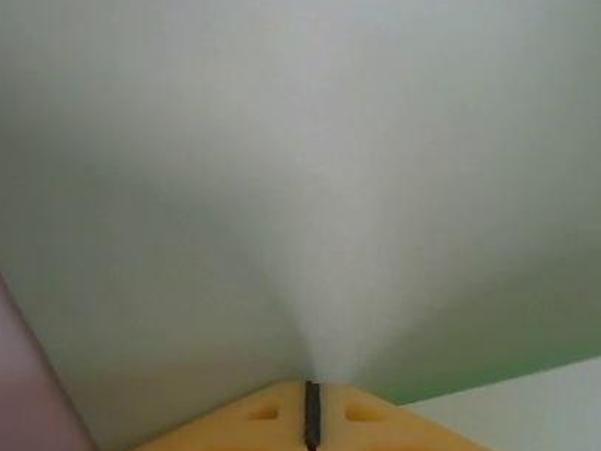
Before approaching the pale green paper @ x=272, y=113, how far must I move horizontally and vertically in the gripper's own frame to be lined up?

0.006m to the left; 0.045m up

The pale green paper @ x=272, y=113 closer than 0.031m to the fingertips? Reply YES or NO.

NO

